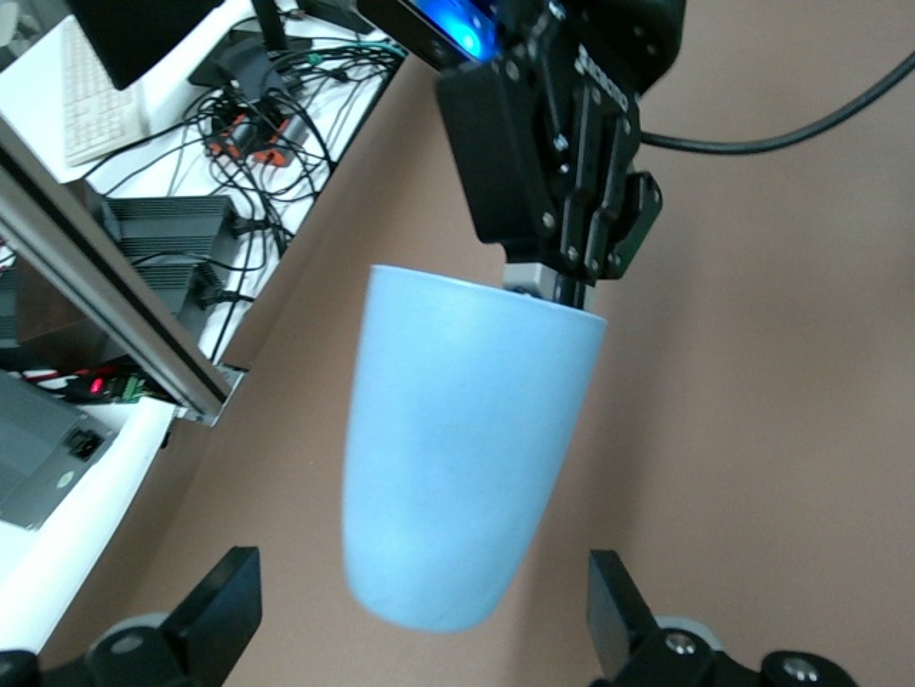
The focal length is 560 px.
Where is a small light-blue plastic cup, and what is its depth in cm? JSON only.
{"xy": [475, 372], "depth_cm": 19.3}
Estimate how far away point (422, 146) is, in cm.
80.2
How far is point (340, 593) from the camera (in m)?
0.495
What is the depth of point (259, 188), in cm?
74.8
